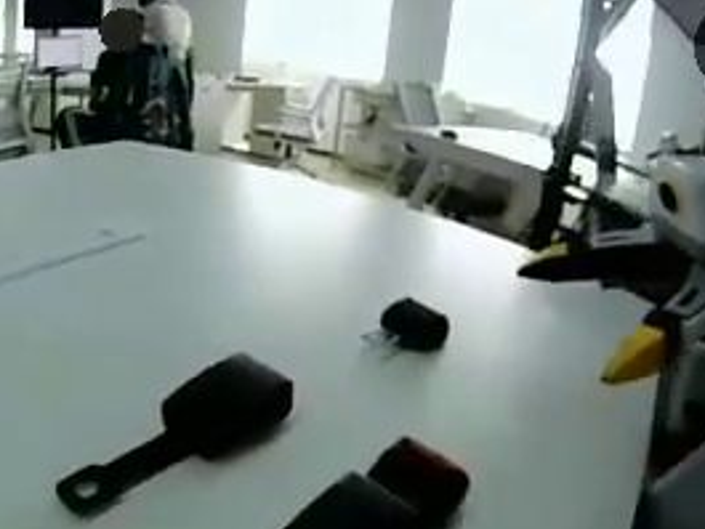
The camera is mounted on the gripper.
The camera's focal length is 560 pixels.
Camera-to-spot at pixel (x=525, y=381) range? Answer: 0.46 m.
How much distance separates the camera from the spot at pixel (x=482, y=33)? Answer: 4.06 m.
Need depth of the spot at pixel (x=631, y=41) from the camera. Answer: 3.55 m.
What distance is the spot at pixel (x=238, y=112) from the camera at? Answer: 4.25 m.
